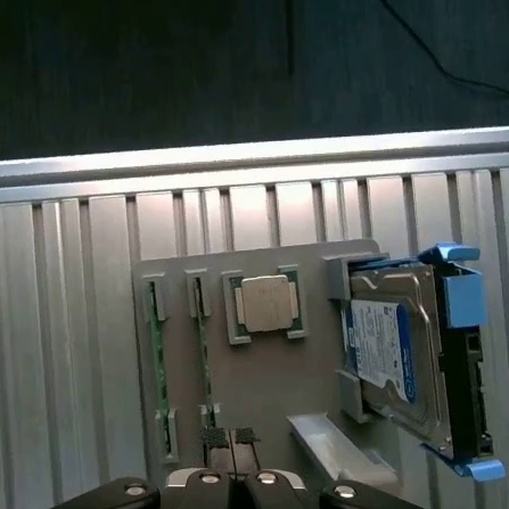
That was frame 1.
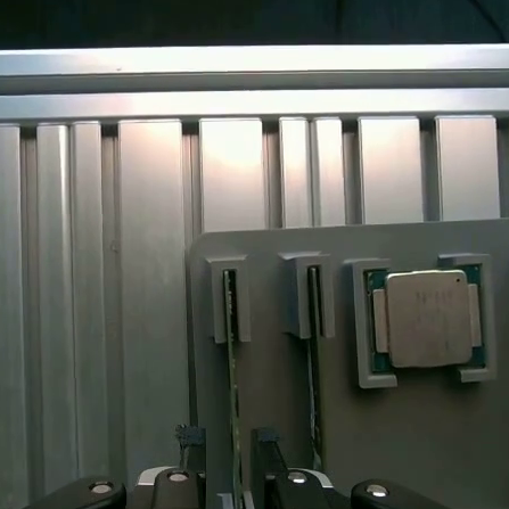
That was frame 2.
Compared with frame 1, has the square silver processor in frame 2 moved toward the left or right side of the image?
right
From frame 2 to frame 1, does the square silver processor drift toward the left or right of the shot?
left
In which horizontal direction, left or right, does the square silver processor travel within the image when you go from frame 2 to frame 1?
left
